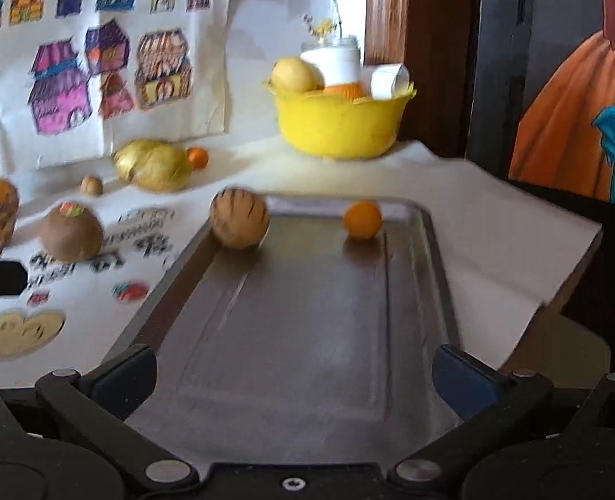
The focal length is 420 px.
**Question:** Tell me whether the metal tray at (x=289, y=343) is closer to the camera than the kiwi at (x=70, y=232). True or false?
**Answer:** true

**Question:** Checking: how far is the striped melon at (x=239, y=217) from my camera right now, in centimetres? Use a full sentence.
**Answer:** Seen from the camera, the striped melon at (x=239, y=217) lies at a depth of 34.2 centimetres.

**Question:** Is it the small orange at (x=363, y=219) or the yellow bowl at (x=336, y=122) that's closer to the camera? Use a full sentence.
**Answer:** Of the two, the small orange at (x=363, y=219) and the yellow bowl at (x=336, y=122), the one nearest the camera is the small orange.

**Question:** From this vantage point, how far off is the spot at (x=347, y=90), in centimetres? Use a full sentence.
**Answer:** The spot at (x=347, y=90) lies at roughly 53.1 centimetres from the camera.

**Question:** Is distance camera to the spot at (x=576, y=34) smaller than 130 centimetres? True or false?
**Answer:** true

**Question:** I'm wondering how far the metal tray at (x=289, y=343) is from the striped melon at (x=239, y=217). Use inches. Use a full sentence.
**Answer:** Taking depth into account, the striped melon at (x=239, y=217) and the metal tray at (x=289, y=343) are 4.7 inches apart.

